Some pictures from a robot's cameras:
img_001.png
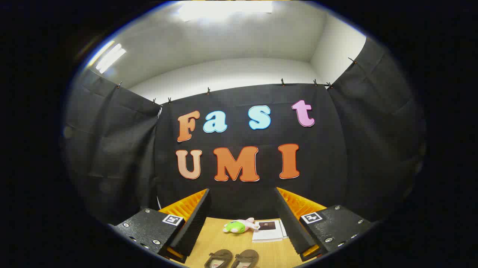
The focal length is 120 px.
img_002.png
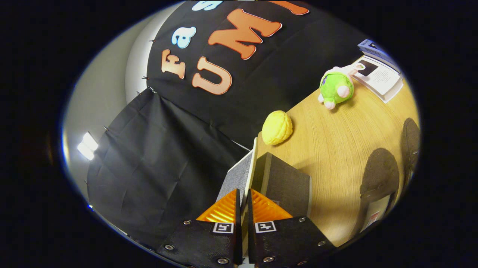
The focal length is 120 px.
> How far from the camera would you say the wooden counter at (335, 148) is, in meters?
Roughly 0.26 m.
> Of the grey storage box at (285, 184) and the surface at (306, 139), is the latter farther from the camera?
yes
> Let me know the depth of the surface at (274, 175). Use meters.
It's 0.20 m away.
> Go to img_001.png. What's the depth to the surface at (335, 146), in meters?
Maybe 0.78 m.
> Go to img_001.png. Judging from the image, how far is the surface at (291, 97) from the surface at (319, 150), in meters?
Approximately 0.58 m.
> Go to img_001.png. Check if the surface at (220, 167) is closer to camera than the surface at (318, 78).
yes
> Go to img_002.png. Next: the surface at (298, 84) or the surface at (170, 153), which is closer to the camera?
The surface at (298, 84) is closer to the camera.
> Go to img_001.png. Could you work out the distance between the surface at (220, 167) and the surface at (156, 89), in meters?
approx 2.47 m
